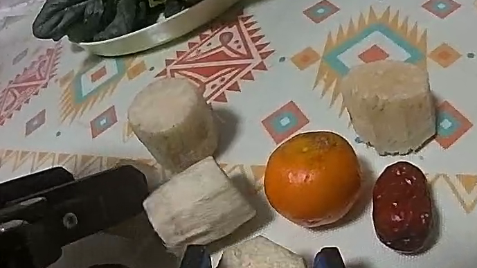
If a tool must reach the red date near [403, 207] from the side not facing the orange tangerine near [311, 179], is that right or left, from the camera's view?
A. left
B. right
B
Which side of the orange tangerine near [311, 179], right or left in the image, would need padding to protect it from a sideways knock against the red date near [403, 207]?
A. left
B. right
B
